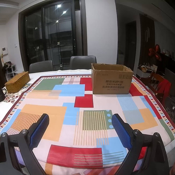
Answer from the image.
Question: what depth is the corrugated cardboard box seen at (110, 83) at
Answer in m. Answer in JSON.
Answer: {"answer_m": 0.451}

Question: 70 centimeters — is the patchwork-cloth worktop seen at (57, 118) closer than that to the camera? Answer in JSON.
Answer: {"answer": true}

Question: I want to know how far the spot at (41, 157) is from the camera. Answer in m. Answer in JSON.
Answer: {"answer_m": 0.167}

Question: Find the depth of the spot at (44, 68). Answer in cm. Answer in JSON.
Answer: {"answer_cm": 96.1}

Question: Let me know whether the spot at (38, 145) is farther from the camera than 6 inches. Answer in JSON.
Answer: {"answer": true}

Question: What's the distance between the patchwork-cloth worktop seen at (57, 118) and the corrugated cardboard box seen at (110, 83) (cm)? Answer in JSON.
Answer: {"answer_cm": 33.1}

